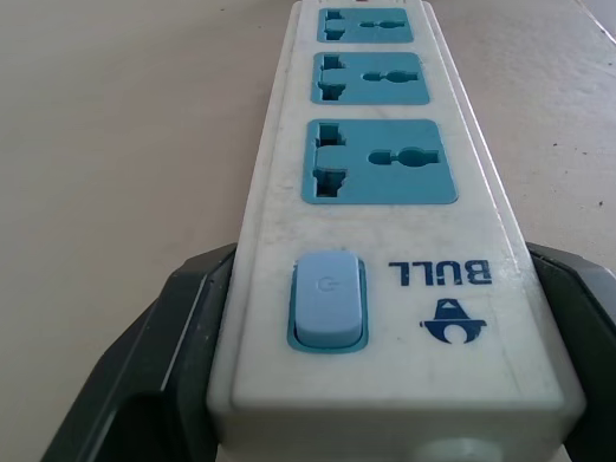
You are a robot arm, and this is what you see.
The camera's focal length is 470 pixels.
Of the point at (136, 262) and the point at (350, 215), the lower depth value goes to the point at (350, 215).
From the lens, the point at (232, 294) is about 8.1 centimeters away.
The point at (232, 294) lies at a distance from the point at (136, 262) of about 6.3 centimeters.
